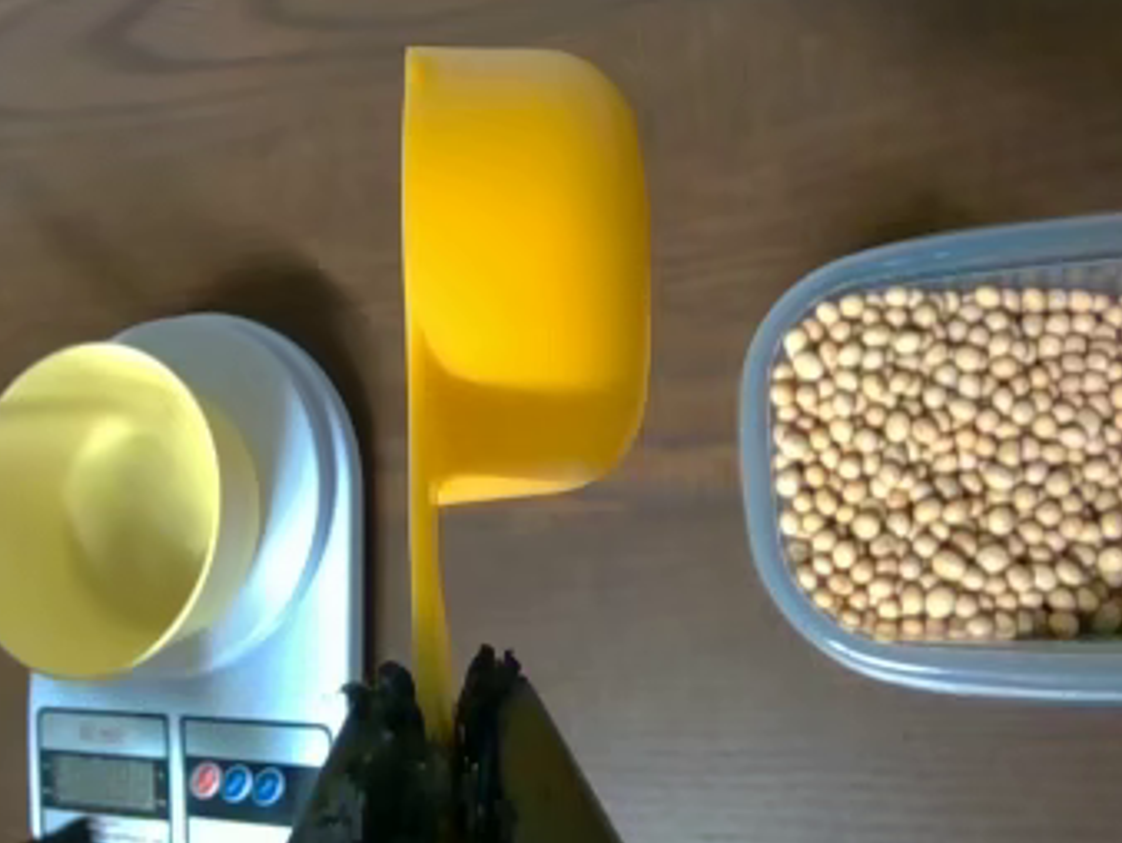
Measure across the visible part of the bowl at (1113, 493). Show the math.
Real span ≈ 12.1 cm
Edges: (1113, 217), (1113, 698)
Span in the image = 698 - 217 = 481 px
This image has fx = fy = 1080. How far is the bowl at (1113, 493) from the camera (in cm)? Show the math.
Depth = focal length · real span / span in the image = 1080 · 12.1 / 481 = 27.2 cm
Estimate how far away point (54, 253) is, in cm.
52.4
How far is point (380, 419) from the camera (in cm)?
43.3
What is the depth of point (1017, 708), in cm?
32.5
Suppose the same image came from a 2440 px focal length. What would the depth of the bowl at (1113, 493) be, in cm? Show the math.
Depth = focal length · real span / span in the image = 2440 · 12.1 / 481 = 61.4 cm
